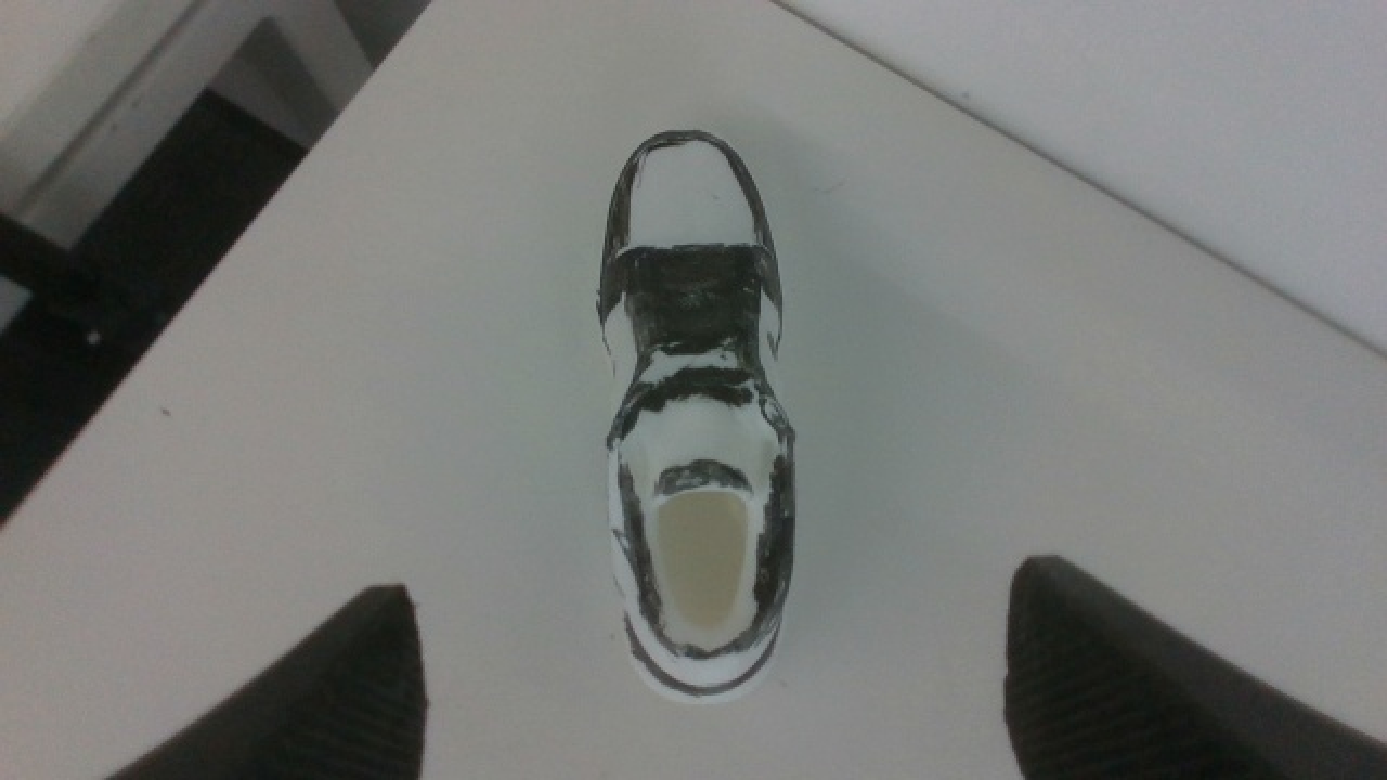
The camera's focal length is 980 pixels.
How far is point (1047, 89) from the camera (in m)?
0.336
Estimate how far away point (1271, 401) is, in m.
0.330
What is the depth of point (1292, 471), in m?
0.324
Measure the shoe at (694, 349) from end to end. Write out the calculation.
Actual span ~ 16.6 cm
Opposite edges: (683, 131), (712, 700)
Span in pixels = sqrt((712 - 683)**2 + (700 - 131)**2) = 570 px
